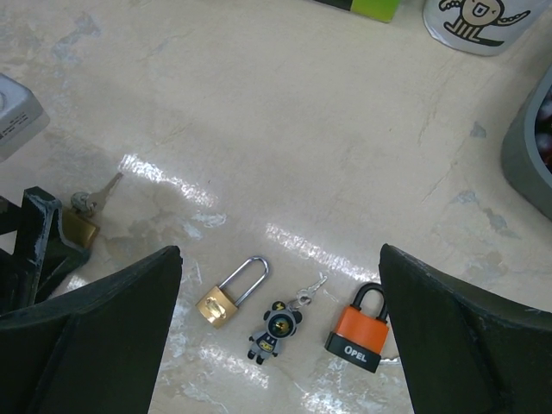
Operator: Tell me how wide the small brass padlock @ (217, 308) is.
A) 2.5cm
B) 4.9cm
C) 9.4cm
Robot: A
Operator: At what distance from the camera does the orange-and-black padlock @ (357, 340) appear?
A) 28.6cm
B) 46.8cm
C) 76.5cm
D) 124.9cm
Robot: A
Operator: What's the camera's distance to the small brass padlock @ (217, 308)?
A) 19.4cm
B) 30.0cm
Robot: B
